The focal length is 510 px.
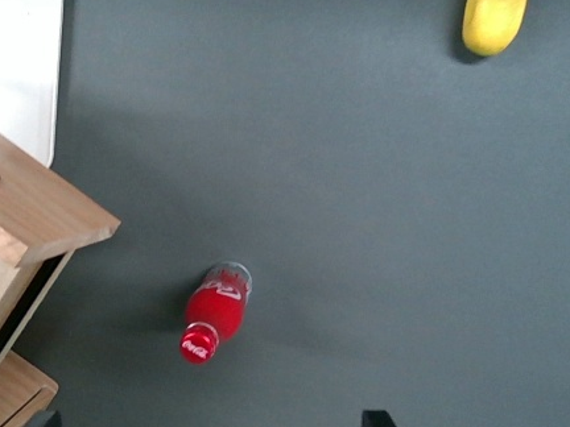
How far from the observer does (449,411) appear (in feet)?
1.934

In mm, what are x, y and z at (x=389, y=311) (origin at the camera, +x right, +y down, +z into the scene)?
(116, 110, 574)

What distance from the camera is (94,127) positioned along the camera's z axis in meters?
0.547

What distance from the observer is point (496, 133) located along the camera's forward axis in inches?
21.63

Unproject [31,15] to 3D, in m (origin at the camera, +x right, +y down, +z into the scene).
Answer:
(-0.271, -0.212, 0.531)

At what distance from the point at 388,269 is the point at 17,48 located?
47.0 cm

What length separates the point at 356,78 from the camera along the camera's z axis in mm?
542

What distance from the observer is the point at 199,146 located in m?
0.551

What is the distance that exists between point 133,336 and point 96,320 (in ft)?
0.157

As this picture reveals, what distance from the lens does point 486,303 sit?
0.573m

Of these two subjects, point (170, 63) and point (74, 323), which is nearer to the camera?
point (170, 63)

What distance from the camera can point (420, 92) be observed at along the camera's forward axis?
0.544 m

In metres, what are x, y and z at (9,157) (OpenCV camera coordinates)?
(-0.196, -0.040, 0.347)

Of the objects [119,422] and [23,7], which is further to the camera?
[119,422]

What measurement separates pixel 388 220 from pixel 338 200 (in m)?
0.058

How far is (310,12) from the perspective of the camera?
533 mm

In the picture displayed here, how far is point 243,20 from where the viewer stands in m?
0.534

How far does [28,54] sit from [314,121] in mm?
317

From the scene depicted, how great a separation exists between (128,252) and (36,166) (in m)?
0.213

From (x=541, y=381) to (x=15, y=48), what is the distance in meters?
0.689

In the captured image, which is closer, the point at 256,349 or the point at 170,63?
the point at 170,63
